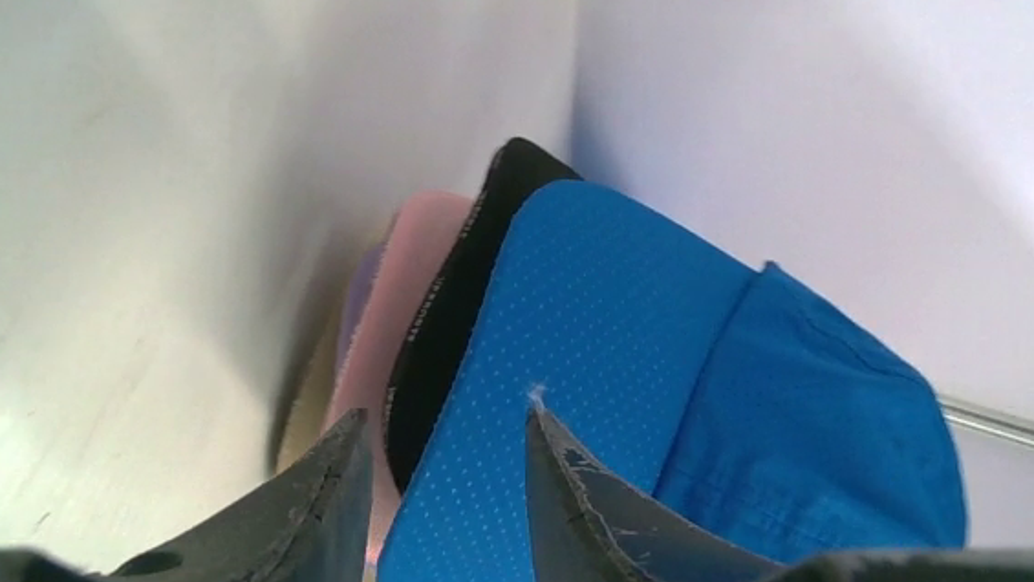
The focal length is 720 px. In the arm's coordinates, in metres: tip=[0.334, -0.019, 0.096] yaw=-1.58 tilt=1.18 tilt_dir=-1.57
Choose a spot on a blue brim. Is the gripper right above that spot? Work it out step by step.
Blue brim: pixel (599, 392)
Where the gripper would land: (104, 307)
Gap right in the image ≈ 0.055 m
Gap up in the image ≈ -0.046 m
Image right, in the arm's axes = (cos(yaw), sin(yaw)) = (cos(-1.58), sin(-1.58)) = (-0.009, -1.000)
Image up, in the arm's axes = (-sin(yaw), cos(yaw)) = (1.000, -0.009)
Move = gap right * image right + gap up * image up = 0.055 * (-0.009, -1.000) + (-0.046) * (1.000, -0.009) = (-0.046, -0.055) m
Goal = tip + move = (0.334, -0.019) + (-0.046, -0.055) = (0.288, -0.074) m
Distance to move = sqrt((-0.046)^2 + (-0.055)^2) = 0.072 m
Lined up (within 0.02 m)? 0.072 >= 0.02, so no
